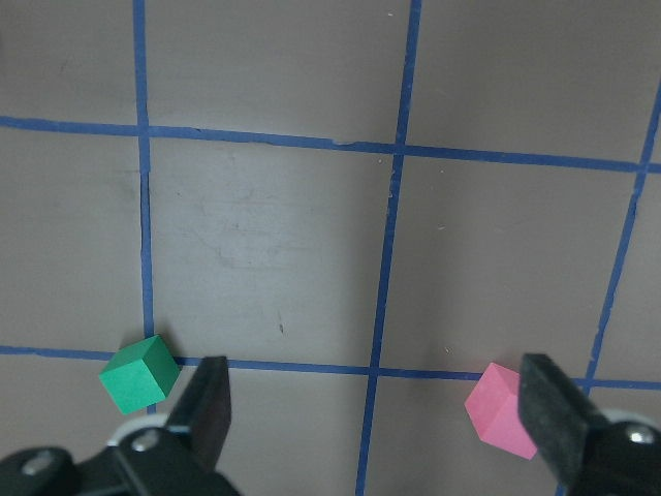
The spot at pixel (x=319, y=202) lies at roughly 46.6 cm from the camera.
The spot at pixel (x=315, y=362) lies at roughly 51.3 cm from the camera.
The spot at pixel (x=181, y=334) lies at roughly 49.8 cm from the camera.
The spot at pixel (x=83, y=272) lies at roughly 47.6 cm from the camera.
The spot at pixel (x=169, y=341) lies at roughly 50.0 cm from the camera.
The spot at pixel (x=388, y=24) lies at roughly 42.4 cm from the camera.
